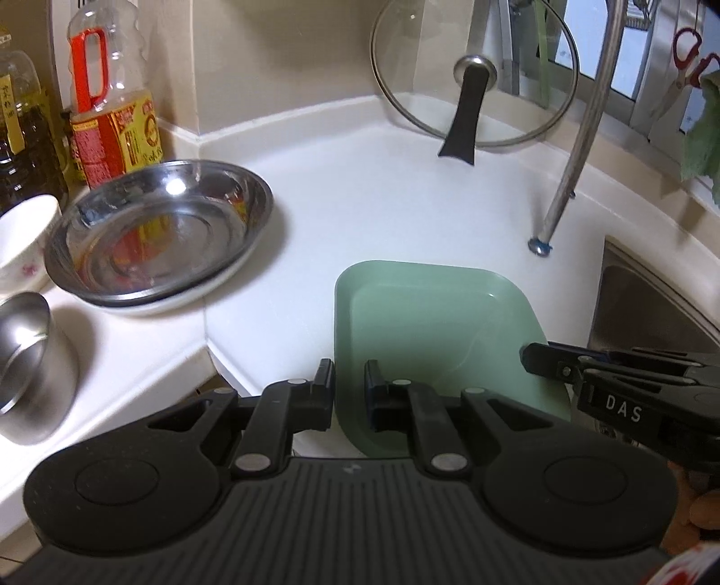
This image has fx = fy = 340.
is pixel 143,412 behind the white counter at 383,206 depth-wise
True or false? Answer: False
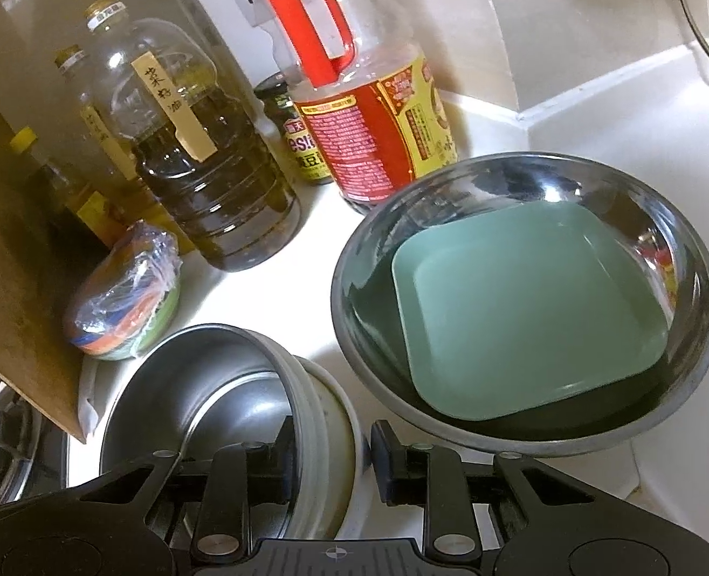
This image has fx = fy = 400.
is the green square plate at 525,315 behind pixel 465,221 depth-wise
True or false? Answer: False
